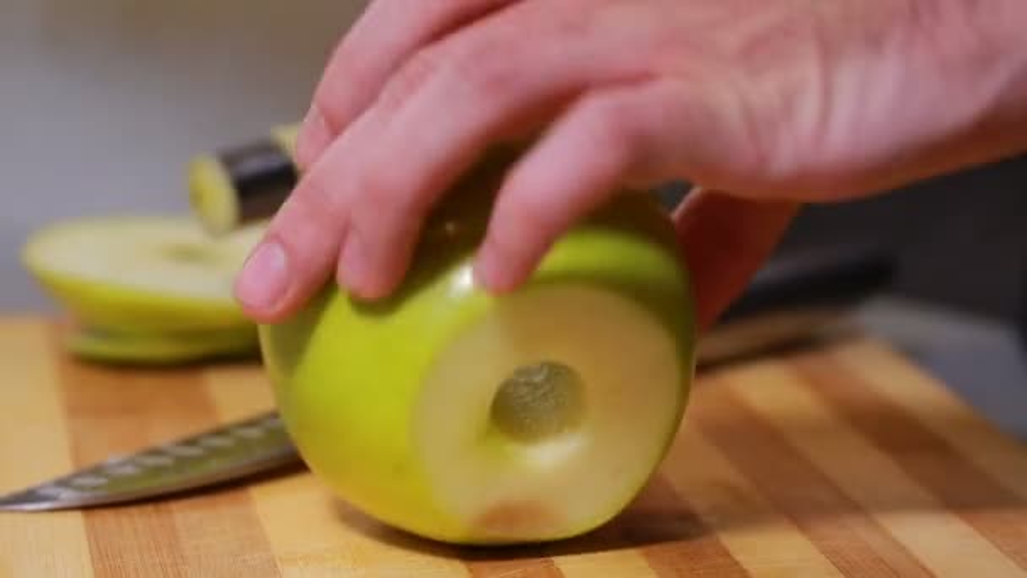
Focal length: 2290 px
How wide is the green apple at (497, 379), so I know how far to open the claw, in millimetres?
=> About 76 mm.
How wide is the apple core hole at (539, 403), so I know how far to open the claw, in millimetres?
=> About 19 mm.
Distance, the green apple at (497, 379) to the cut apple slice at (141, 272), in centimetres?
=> About 17.2 cm.
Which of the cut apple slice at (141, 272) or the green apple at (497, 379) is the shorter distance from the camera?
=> The green apple.
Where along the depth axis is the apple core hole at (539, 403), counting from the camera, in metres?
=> About 0.434 m.
